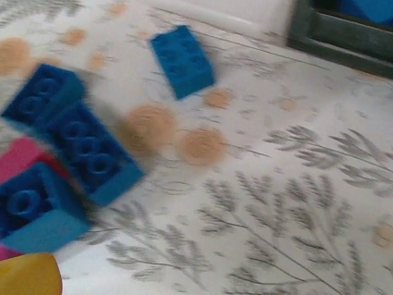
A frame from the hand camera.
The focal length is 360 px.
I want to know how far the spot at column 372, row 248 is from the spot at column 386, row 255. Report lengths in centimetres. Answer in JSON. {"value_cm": 0.7}
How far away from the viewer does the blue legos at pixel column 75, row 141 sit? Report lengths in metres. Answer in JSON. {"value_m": 0.229}
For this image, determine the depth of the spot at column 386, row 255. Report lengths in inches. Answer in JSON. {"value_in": 7.3}
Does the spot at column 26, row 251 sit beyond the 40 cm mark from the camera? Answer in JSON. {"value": false}
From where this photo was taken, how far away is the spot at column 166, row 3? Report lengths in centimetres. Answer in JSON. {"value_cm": 26.7}
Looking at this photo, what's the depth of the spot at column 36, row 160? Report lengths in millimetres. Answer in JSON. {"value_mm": 216}
